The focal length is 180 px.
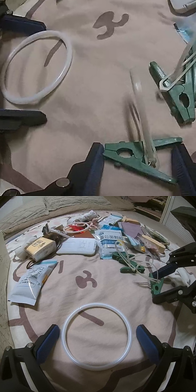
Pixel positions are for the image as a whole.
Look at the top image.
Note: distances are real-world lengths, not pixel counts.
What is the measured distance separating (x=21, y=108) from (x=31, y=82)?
0.080 ft

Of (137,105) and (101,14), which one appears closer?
(137,105)

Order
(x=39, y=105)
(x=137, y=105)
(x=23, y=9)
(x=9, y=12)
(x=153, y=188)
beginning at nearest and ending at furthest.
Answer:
(x=153, y=188)
(x=137, y=105)
(x=39, y=105)
(x=9, y=12)
(x=23, y=9)

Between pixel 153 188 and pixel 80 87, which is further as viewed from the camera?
pixel 80 87

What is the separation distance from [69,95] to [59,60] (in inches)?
1.46

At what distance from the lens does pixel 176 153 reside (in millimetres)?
97

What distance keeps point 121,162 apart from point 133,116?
33 millimetres

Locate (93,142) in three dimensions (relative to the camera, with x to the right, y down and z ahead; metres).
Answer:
(-0.004, 0.031, 0.126)

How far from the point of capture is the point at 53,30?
173 millimetres

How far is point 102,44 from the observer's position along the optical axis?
0.152 meters

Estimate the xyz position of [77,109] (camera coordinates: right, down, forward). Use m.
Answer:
(-0.015, 0.008, 0.138)

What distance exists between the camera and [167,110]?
119 mm

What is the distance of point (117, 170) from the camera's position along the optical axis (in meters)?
0.115

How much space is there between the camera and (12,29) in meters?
0.175

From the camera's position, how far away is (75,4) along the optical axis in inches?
7.06

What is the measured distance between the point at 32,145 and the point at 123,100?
0.081 m

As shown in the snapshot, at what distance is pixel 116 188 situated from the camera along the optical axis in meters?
0.110
